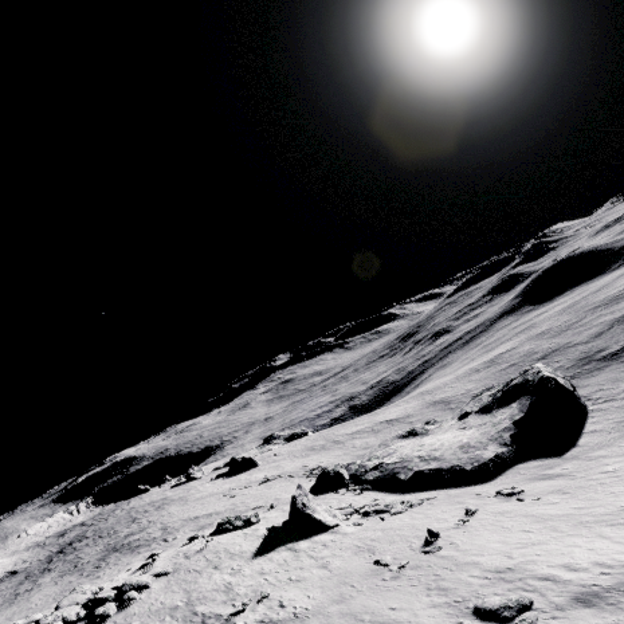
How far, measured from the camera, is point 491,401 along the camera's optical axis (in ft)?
160

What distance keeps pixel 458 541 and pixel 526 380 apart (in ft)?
97.2

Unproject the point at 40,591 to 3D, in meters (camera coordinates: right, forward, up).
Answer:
(-26.41, 43.24, -27.76)

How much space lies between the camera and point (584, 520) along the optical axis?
63.9 ft

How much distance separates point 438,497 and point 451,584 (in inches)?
560

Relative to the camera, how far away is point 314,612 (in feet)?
57.9

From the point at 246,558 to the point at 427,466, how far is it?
17.9 m

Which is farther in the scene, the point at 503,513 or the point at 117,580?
the point at 117,580

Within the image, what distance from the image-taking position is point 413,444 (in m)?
46.9

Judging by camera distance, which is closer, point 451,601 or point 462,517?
point 451,601

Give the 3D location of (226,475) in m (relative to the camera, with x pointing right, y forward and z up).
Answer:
(-14.00, 72.00, -27.87)

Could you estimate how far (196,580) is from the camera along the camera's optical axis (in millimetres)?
23455

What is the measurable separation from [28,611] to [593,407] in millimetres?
54557

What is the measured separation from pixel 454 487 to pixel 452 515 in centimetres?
767

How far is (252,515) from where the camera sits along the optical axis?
32.4 m

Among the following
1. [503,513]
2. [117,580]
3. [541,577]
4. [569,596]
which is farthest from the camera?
[117,580]

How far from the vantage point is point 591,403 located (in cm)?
4272

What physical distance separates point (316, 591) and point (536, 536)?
10.7 meters

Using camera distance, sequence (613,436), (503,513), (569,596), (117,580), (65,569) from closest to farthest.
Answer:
(569,596) → (503,513) → (117,580) → (613,436) → (65,569)

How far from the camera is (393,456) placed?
43.1m

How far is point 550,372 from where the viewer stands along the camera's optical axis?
45.3 metres

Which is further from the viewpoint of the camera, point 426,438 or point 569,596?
point 426,438

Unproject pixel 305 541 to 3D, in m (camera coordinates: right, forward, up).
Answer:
(-0.29, 25.70, -14.17)
